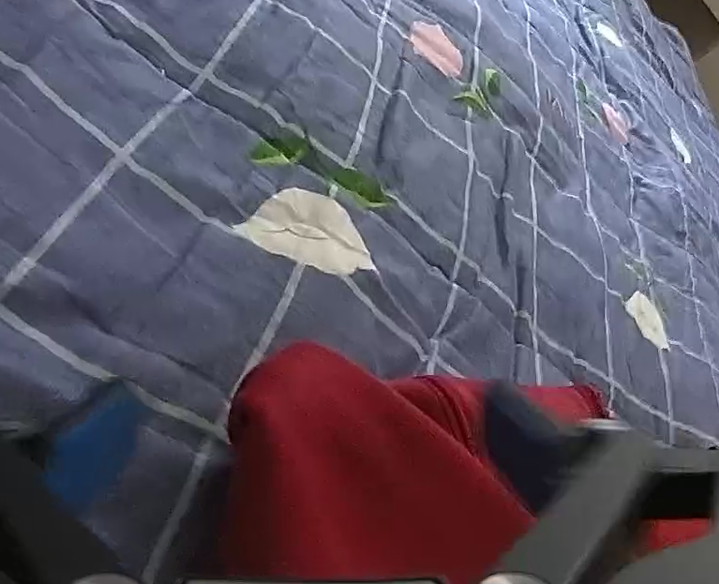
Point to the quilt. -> (22, 42)
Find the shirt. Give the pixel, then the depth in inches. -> (351, 464), 6.3 inches
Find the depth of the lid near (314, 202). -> The camera can't see the lid from here.
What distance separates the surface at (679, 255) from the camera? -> 20.6 inches.
